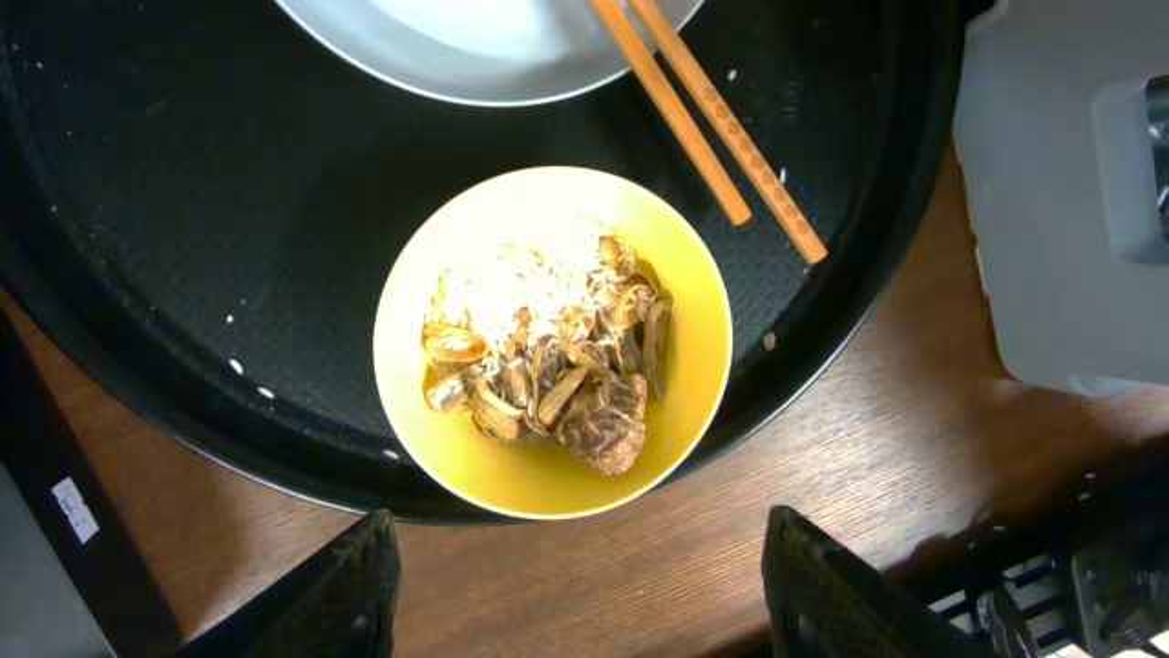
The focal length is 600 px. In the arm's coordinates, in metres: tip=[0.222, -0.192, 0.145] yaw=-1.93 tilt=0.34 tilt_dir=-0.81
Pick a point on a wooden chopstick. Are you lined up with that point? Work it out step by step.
Wooden chopstick: at (651, 75)
Spot straight below the gripper: (530, 367)
Gap right in the image ~ 0.041 m
Gap up in the image ~ 0.104 m
Image right, in the arm's axes = (cos(yaw), sin(yaw)) = (cos(-1.93), sin(-1.93)) = (-0.352, -0.936)
Image up, in the arm's axes = (-sin(yaw), cos(yaw)) = (0.936, -0.352)
Move = gap right * image right + gap up * image up = 0.041 * (-0.352, -0.936) + 0.104 * (0.936, -0.352) = (0.083, -0.075) m
Target = tip + move = (0.222, -0.192) + (0.083, -0.075) = (0.305, -0.267) m
Length of the move = sqrt(0.083**2 + (-0.075)**2) = 0.112 m
Lined up (within 0.02 m)? 0.112 >= 0.02, so no
